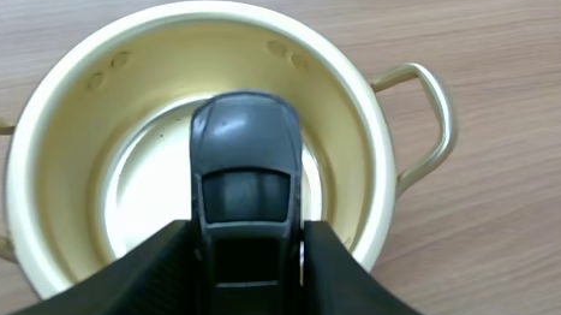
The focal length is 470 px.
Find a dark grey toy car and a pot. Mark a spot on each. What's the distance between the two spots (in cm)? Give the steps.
Dark grey toy car: pixel (244, 226), depth ≈ 10.2 cm
Pot: pixel (70, 118), depth ≈ 21.7 cm
Gap in the image plane ≈ 9.8 cm
Depth gap = 21.7 − 10.2 = 11.5 cm
Distance = √(gap in the image plane² + depth gap²) = √(9.8² + 11.5²) = 15.1 cm
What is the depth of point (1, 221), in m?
0.242
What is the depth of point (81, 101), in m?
0.220
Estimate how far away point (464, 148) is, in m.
0.300
